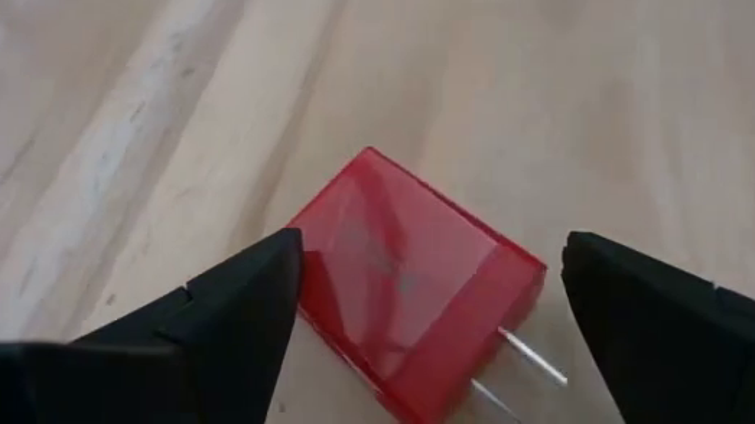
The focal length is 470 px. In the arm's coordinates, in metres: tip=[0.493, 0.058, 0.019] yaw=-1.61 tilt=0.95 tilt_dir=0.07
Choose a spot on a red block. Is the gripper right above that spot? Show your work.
Red block: at (419, 280)
Spot straight below the gripper: (429, 246)
Error right in the picture ≈ -0.003 m
Error up in the picture ≈ -0.010 m
Picture right, in the arm's axes = (cos(yaw), sin(yaw)) = (cos(-1.61), sin(-1.61)) = (-0.039, -0.999)
Picture up, in the arm's axes = (-sin(yaw), cos(yaw)) = (0.999, -0.039)
Move = error right · picture right + error up · picture up = -0.003 · (-0.039, -0.999) + (-0.010) · (0.999, -0.039) = (-0.010, 0.003) m
Goal = tip + move = (0.493, 0.058) + (-0.010, 0.003) = (0.483, 0.061) m
Distance to move = √((-0.010)² + 0.003²) = 0.010 m
Lined up (within 0.02 m)? 0.010 < 0.02, so yes
